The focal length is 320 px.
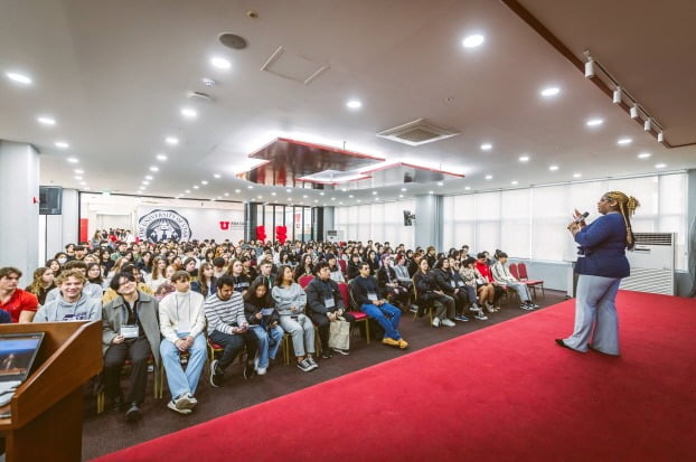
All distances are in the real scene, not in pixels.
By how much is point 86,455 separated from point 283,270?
8.10ft

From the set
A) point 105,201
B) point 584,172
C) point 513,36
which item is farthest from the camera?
point 105,201

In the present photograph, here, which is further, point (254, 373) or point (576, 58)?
point (254, 373)

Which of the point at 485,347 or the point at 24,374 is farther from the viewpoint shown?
the point at 485,347

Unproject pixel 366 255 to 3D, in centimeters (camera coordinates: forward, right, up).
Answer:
(890, 52, -69)

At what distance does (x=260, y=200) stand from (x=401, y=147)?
12.8m

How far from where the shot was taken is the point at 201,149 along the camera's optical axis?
261 inches

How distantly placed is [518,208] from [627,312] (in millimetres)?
6965

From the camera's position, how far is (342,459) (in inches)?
63.4

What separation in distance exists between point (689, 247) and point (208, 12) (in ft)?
37.0

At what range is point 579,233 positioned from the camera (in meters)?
3.06

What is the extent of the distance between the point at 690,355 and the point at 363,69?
435 centimetres

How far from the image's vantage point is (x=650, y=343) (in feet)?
11.3

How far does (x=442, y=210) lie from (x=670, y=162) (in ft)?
23.7

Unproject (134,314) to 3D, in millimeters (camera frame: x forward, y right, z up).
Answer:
(3184, -2146, -845)

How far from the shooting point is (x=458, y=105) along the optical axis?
416 centimetres

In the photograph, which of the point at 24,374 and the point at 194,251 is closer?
the point at 24,374

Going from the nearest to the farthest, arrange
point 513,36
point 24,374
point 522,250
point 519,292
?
point 24,374 < point 513,36 < point 519,292 < point 522,250

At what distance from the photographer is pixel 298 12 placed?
2.40 meters

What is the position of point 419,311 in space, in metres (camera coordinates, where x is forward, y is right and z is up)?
(6.04, 1.36, -1.54)

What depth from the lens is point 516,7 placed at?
2293 mm

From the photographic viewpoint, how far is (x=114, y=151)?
6992mm

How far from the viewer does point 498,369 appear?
268 cm
